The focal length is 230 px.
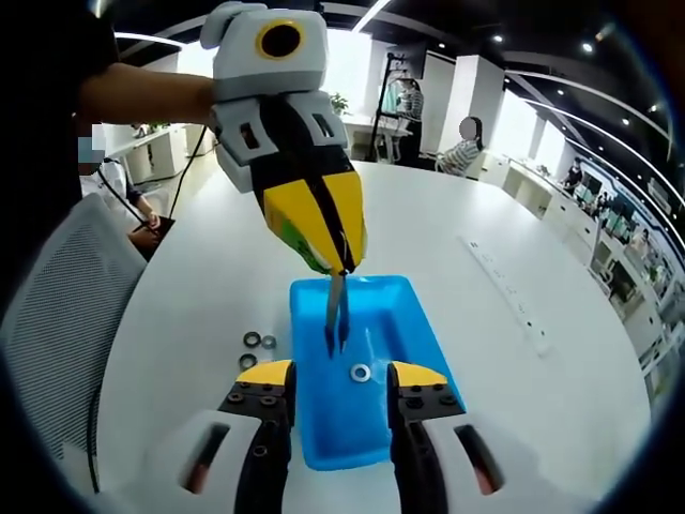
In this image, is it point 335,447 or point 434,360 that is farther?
point 434,360

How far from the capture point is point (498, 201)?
68.4 cm

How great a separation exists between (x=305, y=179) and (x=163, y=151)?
3556 mm

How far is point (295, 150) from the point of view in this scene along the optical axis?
0.110m

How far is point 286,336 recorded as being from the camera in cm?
22.3

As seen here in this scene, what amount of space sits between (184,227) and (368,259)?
0.339 metres

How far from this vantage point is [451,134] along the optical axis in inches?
132.18

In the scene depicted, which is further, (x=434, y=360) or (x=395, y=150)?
(x=395, y=150)

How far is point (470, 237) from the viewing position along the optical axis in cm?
43.4

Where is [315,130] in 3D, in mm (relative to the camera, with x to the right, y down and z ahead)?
(-17, -78, 117)

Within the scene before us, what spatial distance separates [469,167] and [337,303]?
85.21 inches

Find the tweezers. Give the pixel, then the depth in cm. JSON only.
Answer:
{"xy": [333, 304], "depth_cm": 11.3}

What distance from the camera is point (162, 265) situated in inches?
10.51

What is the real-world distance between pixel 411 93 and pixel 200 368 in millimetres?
2360

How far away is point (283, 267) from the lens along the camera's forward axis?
0.301 meters

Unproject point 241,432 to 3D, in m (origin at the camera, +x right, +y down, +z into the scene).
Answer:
(-0.032, 0.053, 0.050)

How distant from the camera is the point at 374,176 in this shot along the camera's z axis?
2.072 ft

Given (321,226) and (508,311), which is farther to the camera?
(508,311)
